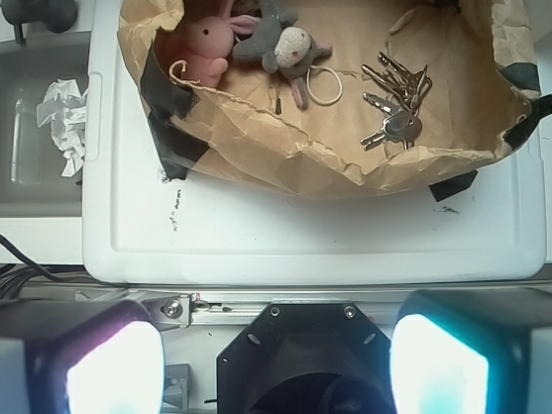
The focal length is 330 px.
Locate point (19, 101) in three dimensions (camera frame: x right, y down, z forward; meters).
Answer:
(-0.258, -0.107, 0.303)

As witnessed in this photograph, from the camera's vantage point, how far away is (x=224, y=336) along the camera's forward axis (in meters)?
0.275

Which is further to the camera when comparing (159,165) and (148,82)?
(159,165)

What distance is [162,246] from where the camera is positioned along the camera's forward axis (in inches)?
11.09

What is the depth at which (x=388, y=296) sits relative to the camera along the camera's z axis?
27.9cm

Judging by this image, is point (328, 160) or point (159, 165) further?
point (159, 165)

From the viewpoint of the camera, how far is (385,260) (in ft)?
0.917

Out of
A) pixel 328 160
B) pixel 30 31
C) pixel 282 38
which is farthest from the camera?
pixel 30 31

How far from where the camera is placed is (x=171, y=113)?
6.91 inches

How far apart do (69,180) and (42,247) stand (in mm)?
67

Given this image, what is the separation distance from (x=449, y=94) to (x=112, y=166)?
30.8 centimetres

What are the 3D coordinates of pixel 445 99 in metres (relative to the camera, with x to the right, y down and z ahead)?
(0.152, -0.096, 0.289)

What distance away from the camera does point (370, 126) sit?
29.1 cm

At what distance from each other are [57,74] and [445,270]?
0.405 meters

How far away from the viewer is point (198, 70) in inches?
10.11

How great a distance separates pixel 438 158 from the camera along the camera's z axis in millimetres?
162

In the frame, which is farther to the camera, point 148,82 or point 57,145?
point 57,145

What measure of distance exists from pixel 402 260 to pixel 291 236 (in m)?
0.097

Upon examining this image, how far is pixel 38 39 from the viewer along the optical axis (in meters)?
0.297

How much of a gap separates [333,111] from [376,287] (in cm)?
15.8

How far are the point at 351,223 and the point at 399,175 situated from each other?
0.393ft

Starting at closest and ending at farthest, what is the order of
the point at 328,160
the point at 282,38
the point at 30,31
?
the point at 328,160 → the point at 282,38 → the point at 30,31

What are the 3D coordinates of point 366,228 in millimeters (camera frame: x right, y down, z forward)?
(77, 18, 282)
